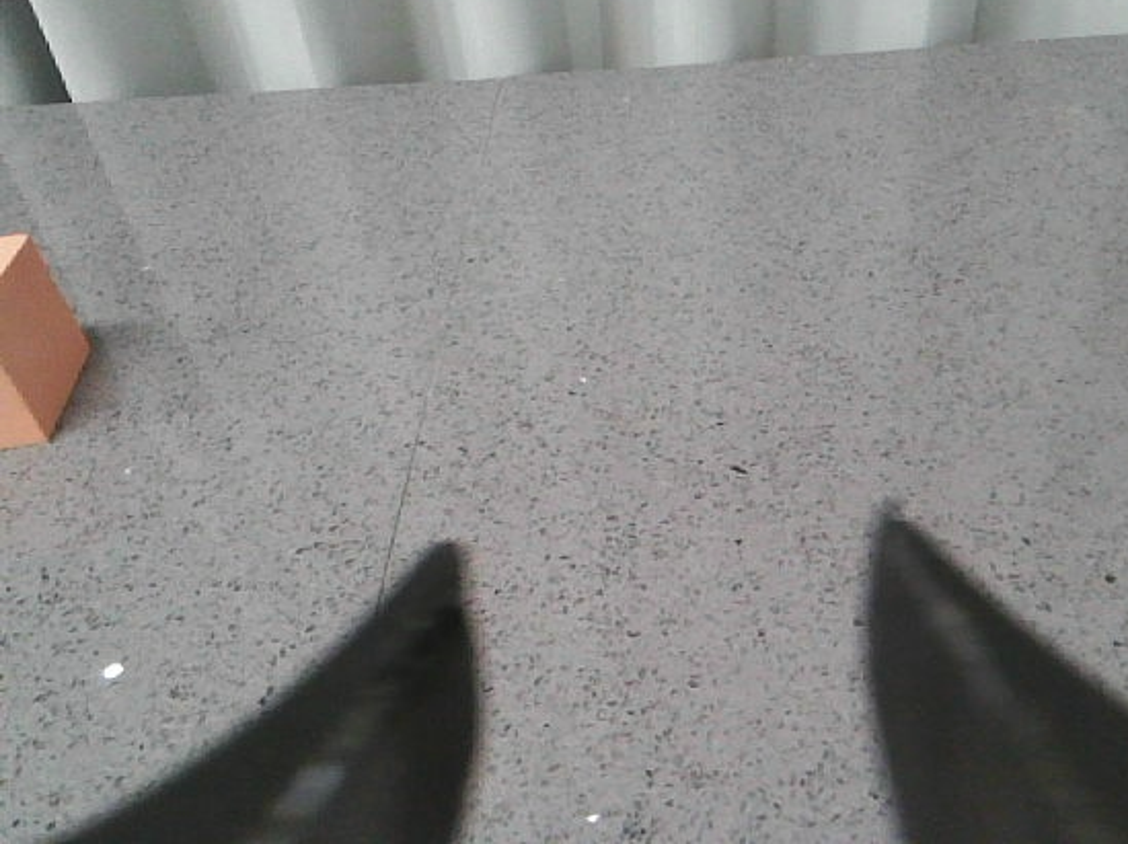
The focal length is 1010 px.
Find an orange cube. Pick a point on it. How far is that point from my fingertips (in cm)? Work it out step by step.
Where the fingertips would meet: at (676, 604), depth ≈ 11.7 cm
Orange cube: at (44, 341), depth ≈ 41.2 cm
Ahead = object depth − fingertip depth = 41.2 − 11.7 = 29.5 cm
Right of the fingertips ≈ -24.8 cm
Down from the fingertips ≈ -2.6 cm
Straight-line distance = √(ahead² + right² + down²) = √(29.5² + (-24.8)² + (-2.6)²) = 38.6 cm
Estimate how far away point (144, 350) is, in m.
0.450
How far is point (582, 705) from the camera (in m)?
0.303
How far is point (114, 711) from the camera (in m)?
0.309
